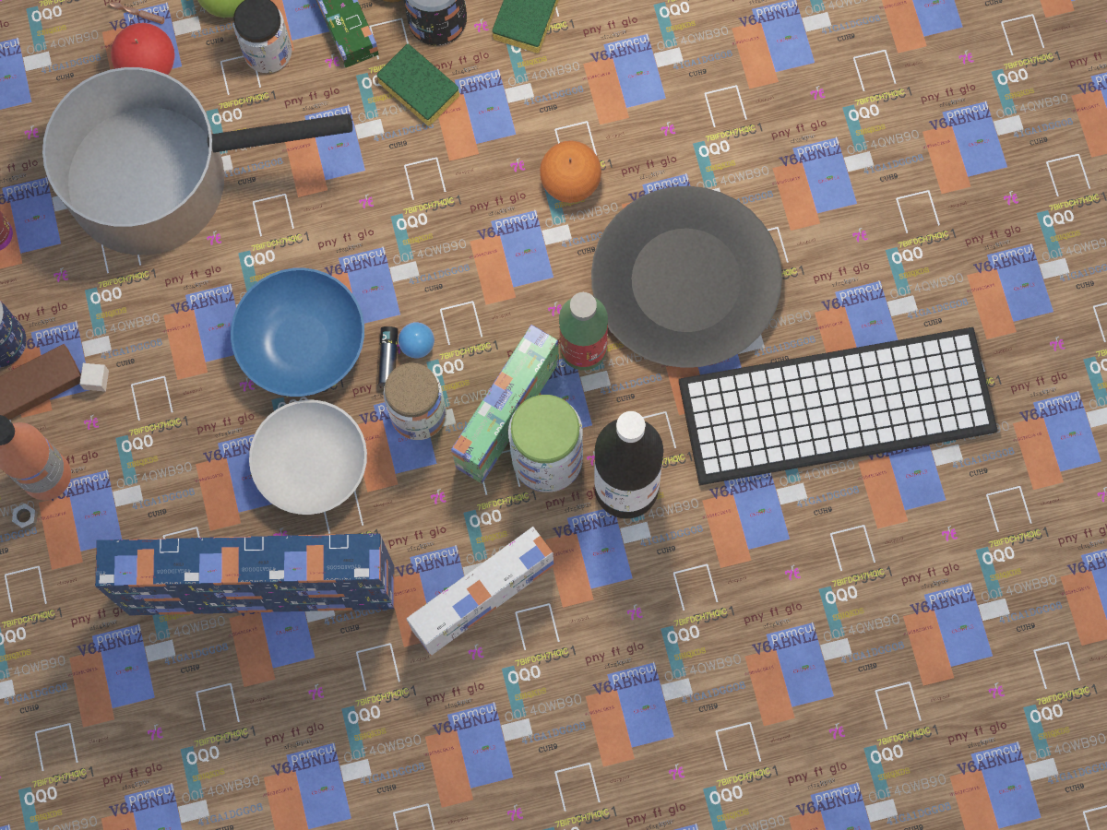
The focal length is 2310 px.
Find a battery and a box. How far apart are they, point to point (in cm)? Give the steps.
Battery: at (386, 353), depth ~ 274.6 cm
Box: at (482, 591), depth ~ 260.9 cm
Difference across the image ~ 29.7 cm
Depth difference = 274.6 - 260.9 = 13.7 cm
Distance = sqrt(difference across the image**2 + depth difference**2) = sqrt(29.7**2 + 13.7**2) = 32.7 cm
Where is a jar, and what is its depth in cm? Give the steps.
Location: (262, 35)
Opposite edges: (239, 42), (285, 28)
Span in the image = sqrt((285 - 239)**2 + (42 - 28)**2) = 48 px
Actual span ~ 5.8 cm
Distance = focal length * actual span / span in the image = 2310 * 5.8 / 48 = 279.1 cm
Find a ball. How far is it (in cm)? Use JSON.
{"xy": [416, 340], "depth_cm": 272.8}
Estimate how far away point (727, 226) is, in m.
2.790
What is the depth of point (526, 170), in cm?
282.3
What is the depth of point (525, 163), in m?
2.825
